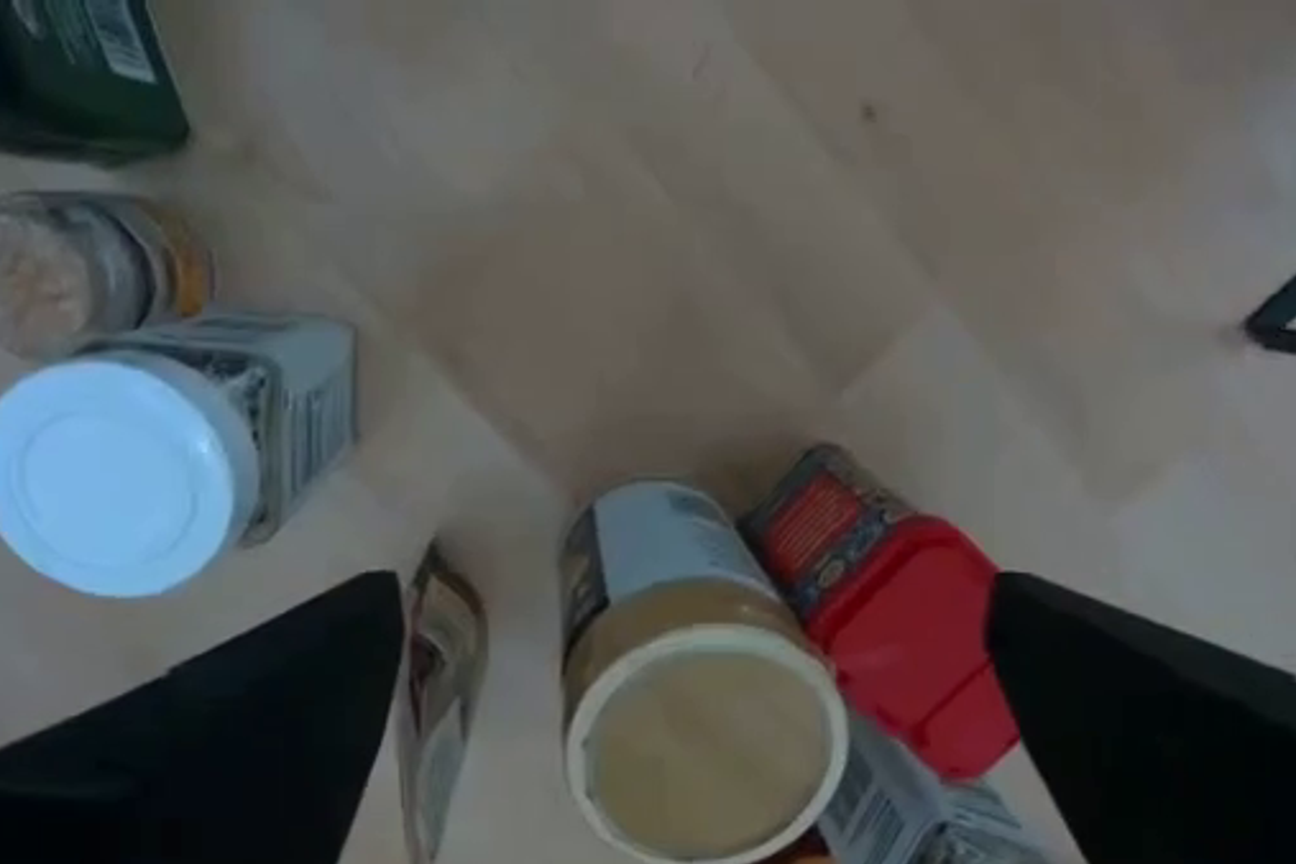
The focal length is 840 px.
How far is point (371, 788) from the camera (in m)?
0.29
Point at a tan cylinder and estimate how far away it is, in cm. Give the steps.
Location: (704, 704)
Edge pixels: (563, 681), (826, 672)
Size in pixels = sqrt((826 - 563)^2 + (681 - 672)^2) = 263 px
Real size ≈ 5.4 cm
Depth = focal length * real size / size in pixels = 840 * 5.4 / 263 = 17.2 cm
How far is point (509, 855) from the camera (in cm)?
30.5
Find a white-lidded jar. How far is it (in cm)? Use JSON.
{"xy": [159, 446], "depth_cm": 14.8}
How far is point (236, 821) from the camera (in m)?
0.07
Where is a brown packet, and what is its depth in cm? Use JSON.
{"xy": [443, 673], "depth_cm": 22.2}
